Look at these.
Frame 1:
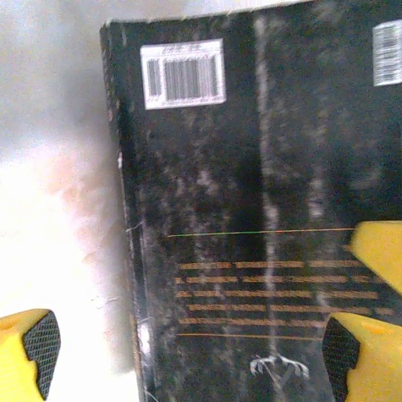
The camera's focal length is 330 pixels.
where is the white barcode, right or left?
right
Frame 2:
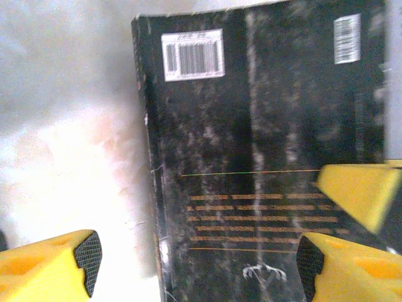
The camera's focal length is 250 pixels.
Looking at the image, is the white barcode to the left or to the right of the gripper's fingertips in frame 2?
right
